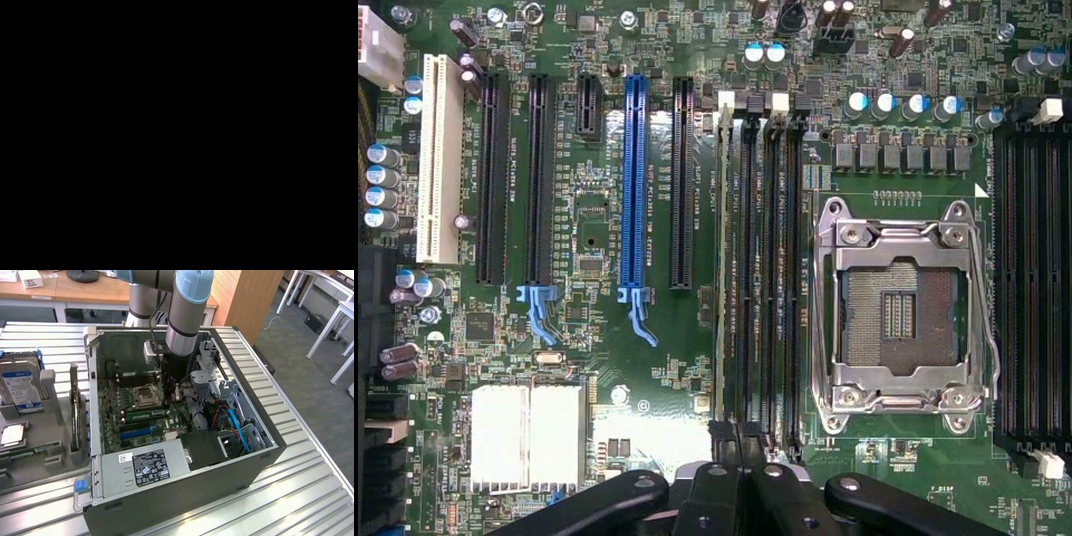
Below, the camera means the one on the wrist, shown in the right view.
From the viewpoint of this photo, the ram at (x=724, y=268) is 18.9 centimeters away.
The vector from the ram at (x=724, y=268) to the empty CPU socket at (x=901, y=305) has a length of 7.9 centimeters.
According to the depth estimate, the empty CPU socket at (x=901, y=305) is 19.1 centimeters from the camera.
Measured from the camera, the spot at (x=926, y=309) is 19.1 centimeters away.
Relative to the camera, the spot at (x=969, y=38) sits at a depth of 19.8 centimeters.
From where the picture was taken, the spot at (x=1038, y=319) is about 19.2 centimeters away.
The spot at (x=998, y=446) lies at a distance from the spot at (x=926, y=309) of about 6.8 centimeters.
